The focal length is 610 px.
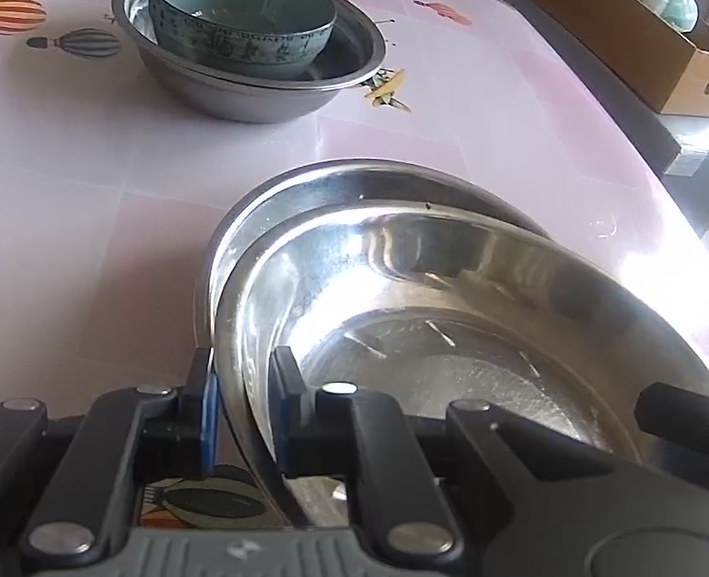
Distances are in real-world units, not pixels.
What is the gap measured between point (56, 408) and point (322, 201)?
5.38 inches

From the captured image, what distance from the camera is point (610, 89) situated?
848 mm

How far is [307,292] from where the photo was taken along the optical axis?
0.201m

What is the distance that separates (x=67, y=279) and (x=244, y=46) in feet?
0.515

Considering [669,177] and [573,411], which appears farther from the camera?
[669,177]

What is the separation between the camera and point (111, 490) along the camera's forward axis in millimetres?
68

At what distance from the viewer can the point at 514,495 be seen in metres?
0.072

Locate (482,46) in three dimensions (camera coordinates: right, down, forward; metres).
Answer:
(0.127, -0.221, 0.531)

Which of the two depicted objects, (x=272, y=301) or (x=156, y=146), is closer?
(x=272, y=301)

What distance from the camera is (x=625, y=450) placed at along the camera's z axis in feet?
0.674

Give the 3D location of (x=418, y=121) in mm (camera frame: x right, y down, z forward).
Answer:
(46, -112, 403)

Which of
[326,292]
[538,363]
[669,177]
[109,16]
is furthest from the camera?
[669,177]

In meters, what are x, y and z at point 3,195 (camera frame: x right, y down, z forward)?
(-0.162, -0.041, 0.247)

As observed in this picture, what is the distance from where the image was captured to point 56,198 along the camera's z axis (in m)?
0.258

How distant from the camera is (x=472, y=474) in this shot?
85 mm

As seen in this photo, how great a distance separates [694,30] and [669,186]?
367 millimetres

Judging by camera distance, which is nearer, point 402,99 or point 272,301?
point 272,301

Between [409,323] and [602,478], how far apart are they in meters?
0.149

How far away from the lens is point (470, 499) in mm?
85

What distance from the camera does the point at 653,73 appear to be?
0.790m

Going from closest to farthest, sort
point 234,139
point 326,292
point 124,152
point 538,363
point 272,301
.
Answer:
point 272,301 < point 326,292 < point 538,363 < point 124,152 < point 234,139

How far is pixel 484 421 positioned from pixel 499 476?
0.71 inches

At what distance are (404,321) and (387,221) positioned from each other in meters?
0.037
